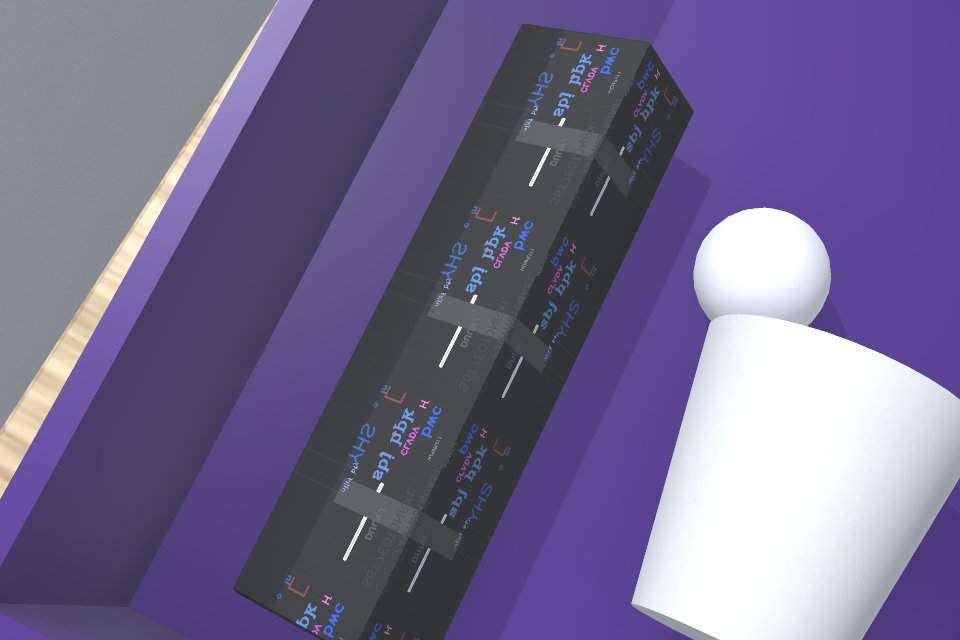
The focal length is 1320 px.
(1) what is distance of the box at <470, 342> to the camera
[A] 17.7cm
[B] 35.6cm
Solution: B
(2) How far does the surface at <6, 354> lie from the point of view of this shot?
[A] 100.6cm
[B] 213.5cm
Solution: A
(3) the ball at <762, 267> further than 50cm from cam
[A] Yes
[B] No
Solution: B
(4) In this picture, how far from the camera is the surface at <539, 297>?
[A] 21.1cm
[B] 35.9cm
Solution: B
